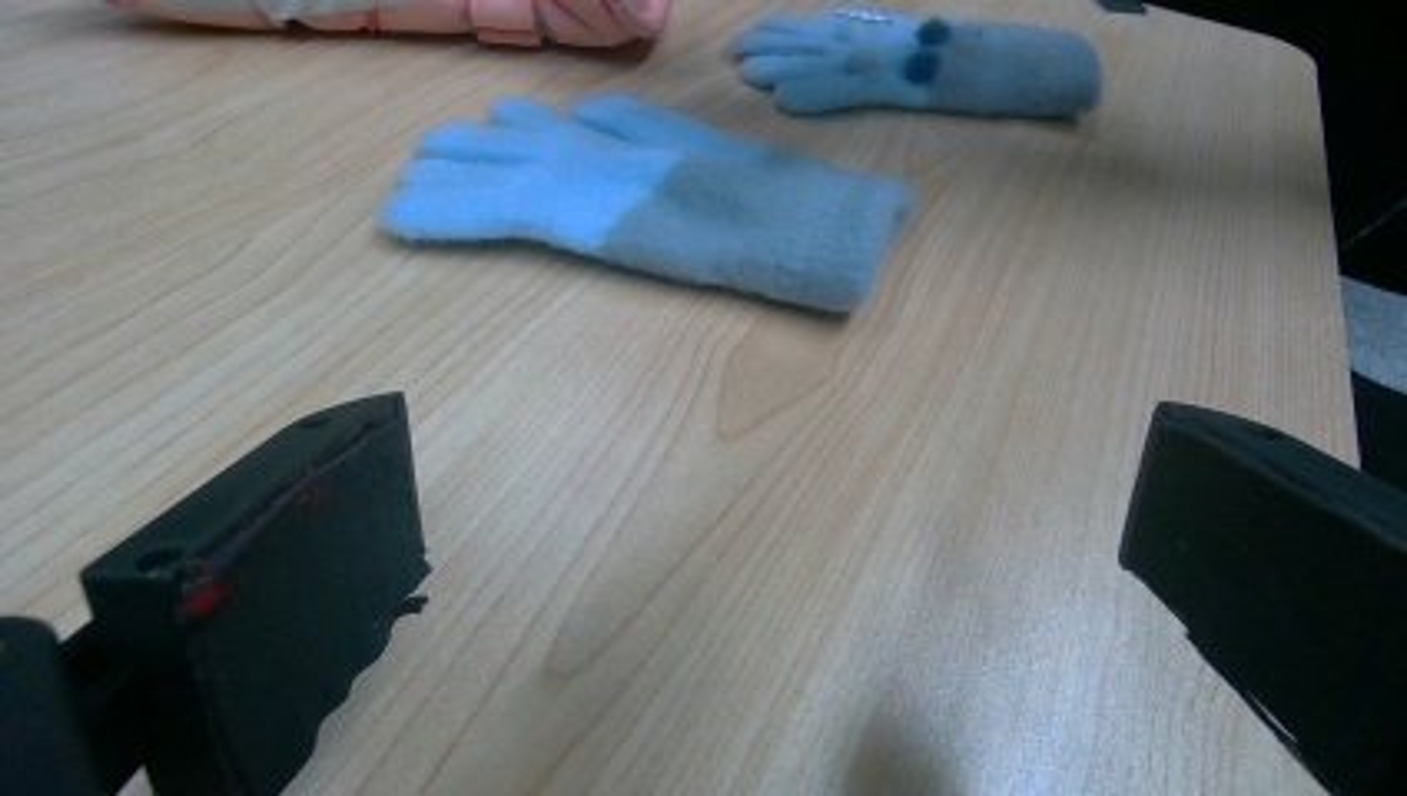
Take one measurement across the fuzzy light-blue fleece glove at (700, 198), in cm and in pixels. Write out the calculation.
Physical size ~ 13.2 cm
Endpoints: (419, 151), (897, 231)
Size in pixels = sqrt((897 - 419)**2 + (231 - 151)**2) = 485 px
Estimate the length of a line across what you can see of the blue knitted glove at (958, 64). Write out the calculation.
Physical size ~ 12.9 cm
Endpoints: (741, 58), (1099, 68)
Size in pixels = sqrt((1099 - 741)**2 + (68 - 58)**2) = 358 px
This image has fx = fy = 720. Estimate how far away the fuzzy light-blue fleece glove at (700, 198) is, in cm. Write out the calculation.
Distance from the camera = focal length * physical size / size in pixels = 720 * 13.2 / 485 = 19.6 cm
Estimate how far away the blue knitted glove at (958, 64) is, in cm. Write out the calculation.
Distance from the camera = focal length * physical size / size in pixels = 720 * 12.9 / 358 = 25.9 cm
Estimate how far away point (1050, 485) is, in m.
0.15
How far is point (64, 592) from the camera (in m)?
0.12
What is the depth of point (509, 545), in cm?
12.8
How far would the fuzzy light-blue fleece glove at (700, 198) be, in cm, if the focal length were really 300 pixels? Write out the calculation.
Distance from the camera = focal length * physical size / size in pixels = 300 * 13.2 / 485 = 8.2 cm
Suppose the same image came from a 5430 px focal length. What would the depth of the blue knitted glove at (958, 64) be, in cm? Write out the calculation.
Distance from the camera = focal length * physical size / size in pixels = 5430 * 12.9 / 358 = 195.7 cm
